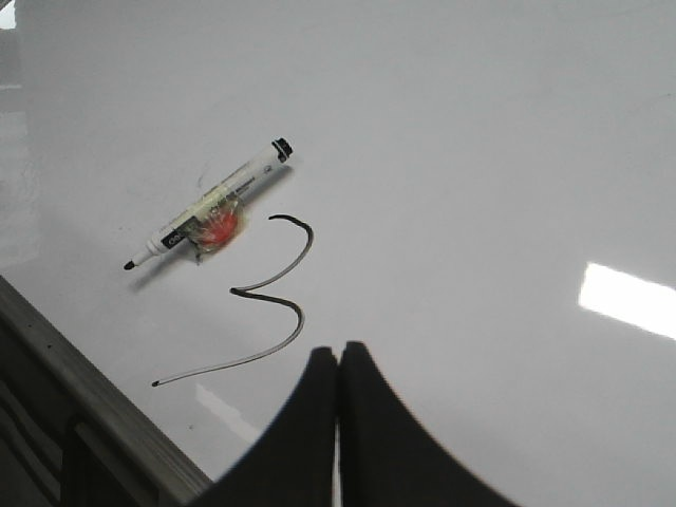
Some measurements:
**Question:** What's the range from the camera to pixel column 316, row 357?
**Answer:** About 10.6 cm.

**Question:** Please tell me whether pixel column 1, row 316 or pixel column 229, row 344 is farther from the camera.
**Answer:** Pixel column 1, row 316.

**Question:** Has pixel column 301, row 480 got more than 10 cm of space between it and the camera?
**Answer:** No.

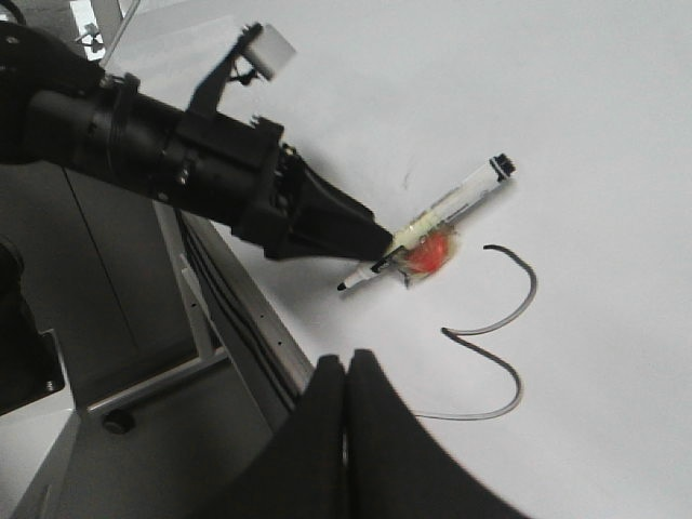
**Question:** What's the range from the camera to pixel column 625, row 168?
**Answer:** About 28.0 cm.

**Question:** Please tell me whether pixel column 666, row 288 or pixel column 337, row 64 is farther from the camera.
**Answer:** Pixel column 337, row 64.

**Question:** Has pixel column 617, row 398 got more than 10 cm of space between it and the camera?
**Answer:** Yes.

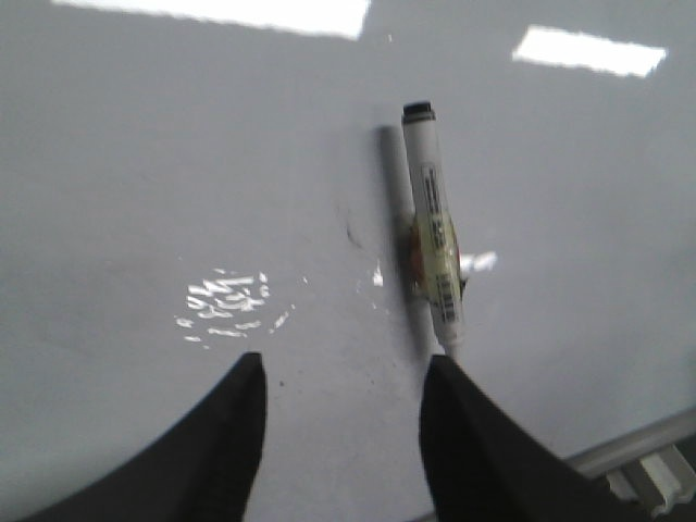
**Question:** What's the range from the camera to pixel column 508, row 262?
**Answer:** About 29.2 cm.

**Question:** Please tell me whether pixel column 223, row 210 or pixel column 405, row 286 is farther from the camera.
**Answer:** Pixel column 405, row 286.

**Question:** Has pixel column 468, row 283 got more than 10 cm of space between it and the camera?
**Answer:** Yes.

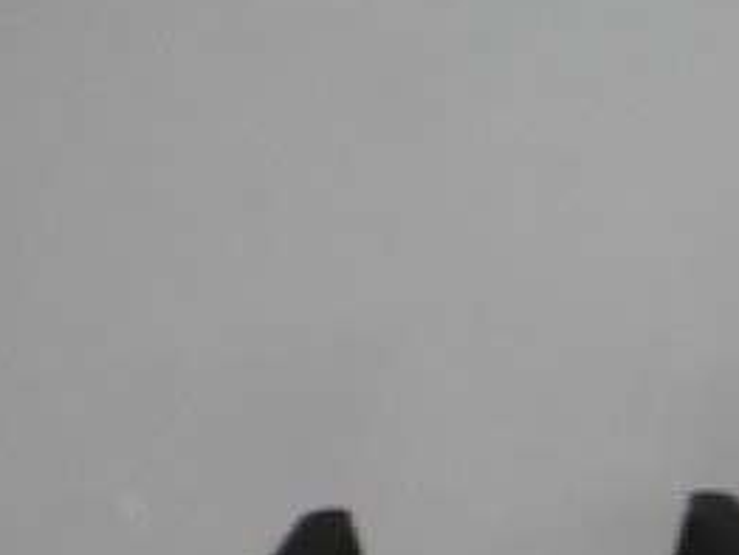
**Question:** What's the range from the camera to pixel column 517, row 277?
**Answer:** About 29.2 cm.

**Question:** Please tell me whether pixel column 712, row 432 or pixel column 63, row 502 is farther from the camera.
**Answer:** Pixel column 63, row 502.

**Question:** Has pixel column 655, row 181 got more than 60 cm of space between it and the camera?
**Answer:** No.

